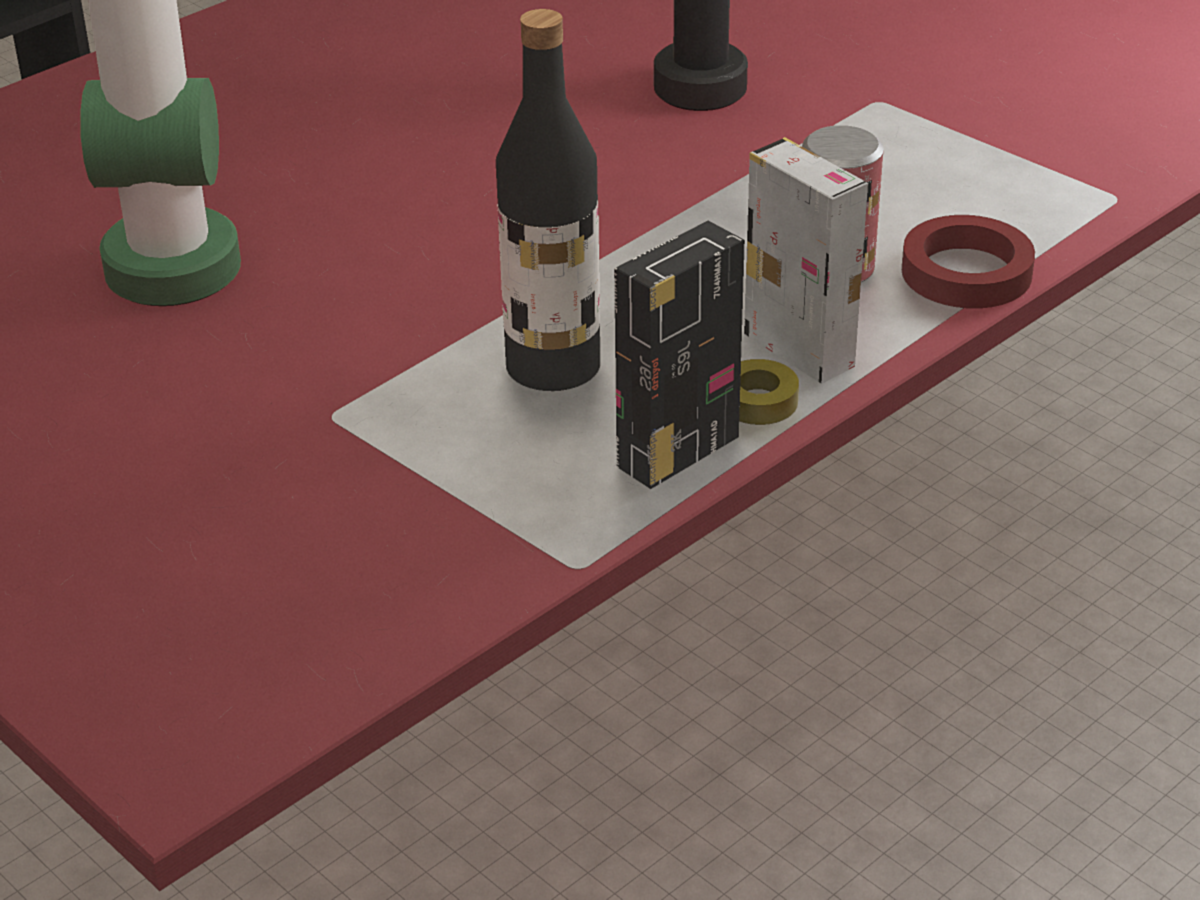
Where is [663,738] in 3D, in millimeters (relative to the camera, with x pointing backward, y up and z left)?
(-2646, -355, -78)

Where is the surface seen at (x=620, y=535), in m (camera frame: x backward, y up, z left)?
(-1.547, -0.062, -0.015)

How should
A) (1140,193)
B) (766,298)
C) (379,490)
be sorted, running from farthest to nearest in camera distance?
(1140,193) > (766,298) > (379,490)

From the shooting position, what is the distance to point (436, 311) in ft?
5.849

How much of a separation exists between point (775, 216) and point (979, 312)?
0.224m

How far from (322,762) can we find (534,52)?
1.726 feet

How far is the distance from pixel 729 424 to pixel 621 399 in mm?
100

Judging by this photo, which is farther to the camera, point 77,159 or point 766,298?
point 77,159

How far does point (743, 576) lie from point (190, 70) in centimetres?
110.7

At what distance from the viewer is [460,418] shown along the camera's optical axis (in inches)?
65.43

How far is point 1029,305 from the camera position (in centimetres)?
178.8

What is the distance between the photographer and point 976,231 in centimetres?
183.3

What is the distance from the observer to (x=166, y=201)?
175.9 cm

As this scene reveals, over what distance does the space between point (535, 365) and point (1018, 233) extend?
1.458 ft

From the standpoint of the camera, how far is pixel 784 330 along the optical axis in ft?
5.580

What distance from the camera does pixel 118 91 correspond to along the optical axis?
5.586 feet

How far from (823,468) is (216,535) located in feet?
5.343

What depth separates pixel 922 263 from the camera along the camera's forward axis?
1.784 metres

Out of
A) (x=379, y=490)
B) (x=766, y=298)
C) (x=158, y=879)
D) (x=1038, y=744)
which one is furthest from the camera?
(x=1038, y=744)

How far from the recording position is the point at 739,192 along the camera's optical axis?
1926 mm

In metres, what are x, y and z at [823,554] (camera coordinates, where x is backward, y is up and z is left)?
(-2.919, -0.142, -0.303)

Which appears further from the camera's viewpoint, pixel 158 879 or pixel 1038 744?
pixel 1038 744

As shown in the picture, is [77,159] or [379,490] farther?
[77,159]
